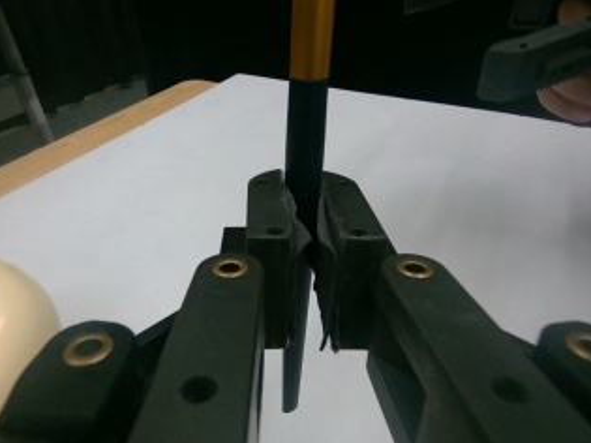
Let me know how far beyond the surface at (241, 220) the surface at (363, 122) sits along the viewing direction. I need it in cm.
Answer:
14.7 cm
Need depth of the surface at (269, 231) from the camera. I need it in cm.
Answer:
8.5 cm
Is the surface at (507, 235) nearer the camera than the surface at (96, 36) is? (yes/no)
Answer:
Yes
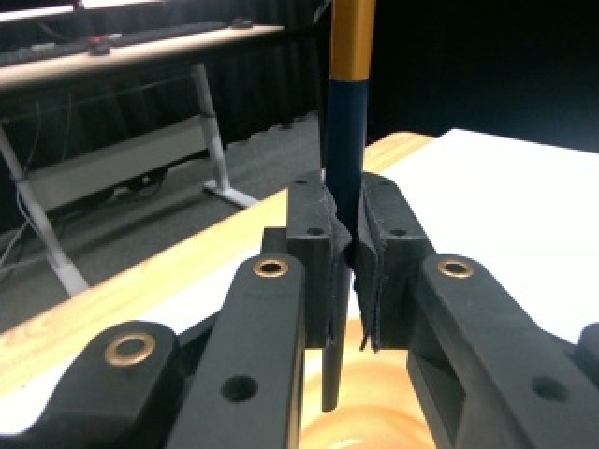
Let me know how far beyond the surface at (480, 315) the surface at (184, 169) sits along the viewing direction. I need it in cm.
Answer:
219.9 cm
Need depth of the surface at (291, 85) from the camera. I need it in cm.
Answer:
256.2 cm
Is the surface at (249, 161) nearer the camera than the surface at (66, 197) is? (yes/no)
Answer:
No
